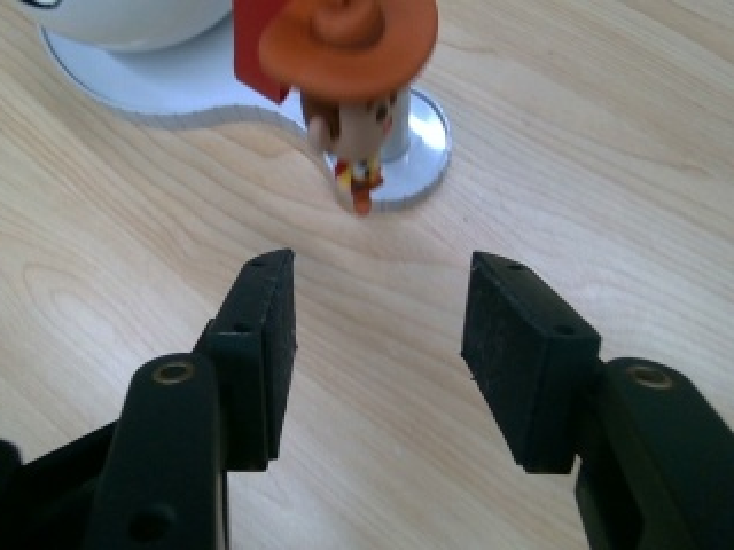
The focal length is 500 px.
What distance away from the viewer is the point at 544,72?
24.7 cm

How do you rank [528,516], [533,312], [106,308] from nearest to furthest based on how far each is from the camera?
[533,312]
[528,516]
[106,308]

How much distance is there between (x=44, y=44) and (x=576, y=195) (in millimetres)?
291

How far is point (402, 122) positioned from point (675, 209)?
132 millimetres

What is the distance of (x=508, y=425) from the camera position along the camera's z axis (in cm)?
8.8

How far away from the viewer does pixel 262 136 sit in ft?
0.81

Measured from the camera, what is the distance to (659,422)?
6.4 cm

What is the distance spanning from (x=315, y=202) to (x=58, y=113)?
0.492 feet

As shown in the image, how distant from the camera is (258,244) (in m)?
0.24

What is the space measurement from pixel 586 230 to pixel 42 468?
0.23 meters

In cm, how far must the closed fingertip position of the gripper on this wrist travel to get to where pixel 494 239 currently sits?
13.4

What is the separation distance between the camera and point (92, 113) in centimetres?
25.5

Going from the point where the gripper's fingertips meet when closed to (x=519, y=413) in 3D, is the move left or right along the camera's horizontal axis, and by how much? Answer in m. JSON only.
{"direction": "right", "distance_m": 0.022}

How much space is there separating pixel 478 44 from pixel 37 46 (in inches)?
9.38

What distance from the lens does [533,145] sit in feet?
0.79

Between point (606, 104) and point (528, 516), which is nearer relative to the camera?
point (528, 516)

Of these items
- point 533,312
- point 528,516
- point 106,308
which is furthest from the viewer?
point 106,308

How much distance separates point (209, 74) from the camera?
240mm

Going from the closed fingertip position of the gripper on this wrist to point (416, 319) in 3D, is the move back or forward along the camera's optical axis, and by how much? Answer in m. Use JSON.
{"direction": "forward", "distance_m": 0.115}

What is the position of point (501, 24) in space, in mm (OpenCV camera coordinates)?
(67, -126, 253)

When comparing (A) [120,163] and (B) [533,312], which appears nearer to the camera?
(B) [533,312]

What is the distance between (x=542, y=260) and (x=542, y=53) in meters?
0.10

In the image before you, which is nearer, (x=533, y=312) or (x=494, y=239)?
(x=533, y=312)

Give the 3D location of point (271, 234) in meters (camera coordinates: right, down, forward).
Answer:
(-0.046, -0.019, 0.238)

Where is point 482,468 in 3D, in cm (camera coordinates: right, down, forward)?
(4.9, 8.2, 21.4)

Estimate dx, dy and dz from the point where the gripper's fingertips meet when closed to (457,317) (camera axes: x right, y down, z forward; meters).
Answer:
(0.037, 0.013, 0.114)

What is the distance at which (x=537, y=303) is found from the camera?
0.283 ft
